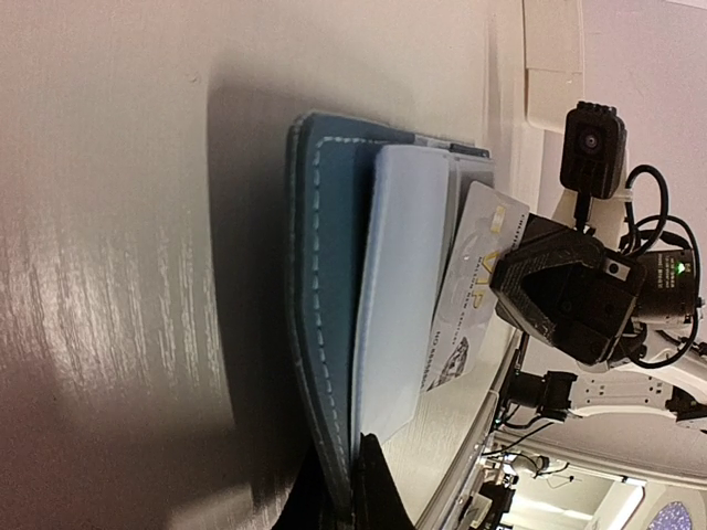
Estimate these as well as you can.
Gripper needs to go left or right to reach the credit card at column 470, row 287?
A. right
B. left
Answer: A
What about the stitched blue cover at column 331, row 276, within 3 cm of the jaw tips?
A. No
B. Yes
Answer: A
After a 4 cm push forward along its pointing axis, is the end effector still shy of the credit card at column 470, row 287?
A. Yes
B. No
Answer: A
